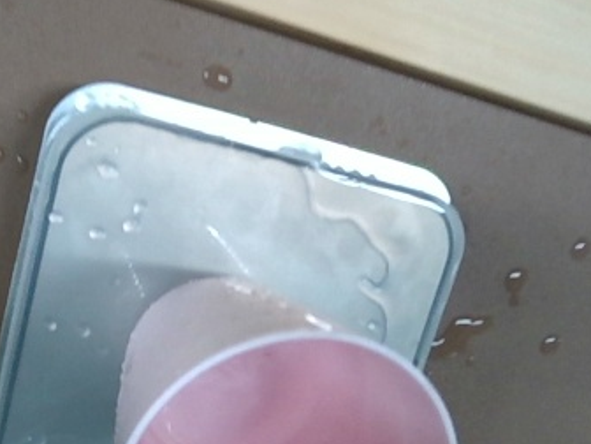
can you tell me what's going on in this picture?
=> a pink cup is over a wet, grayish tray-like object with rounded corners, with water drops scattered on the brown surface around it.
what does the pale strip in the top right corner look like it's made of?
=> light wood, by the look of it
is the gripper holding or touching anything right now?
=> no gripper is visible in the shot, so i can't see it holding or touching anything.
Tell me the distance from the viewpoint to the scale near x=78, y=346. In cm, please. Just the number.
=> 20.5
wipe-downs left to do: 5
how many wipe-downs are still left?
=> there are 5 wipe-downs left.
